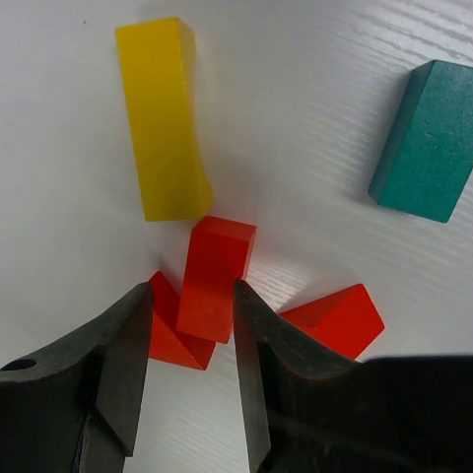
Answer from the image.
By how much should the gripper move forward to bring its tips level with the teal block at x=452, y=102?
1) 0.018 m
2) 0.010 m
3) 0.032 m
3
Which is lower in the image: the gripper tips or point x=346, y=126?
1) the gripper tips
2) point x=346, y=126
1
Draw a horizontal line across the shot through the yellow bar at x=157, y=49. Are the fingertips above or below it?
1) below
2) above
1
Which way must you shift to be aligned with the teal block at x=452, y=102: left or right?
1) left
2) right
2
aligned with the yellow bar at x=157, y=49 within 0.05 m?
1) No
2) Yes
1
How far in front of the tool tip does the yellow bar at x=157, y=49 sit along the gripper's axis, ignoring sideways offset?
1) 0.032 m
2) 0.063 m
2
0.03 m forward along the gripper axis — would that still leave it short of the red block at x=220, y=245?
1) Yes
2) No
2
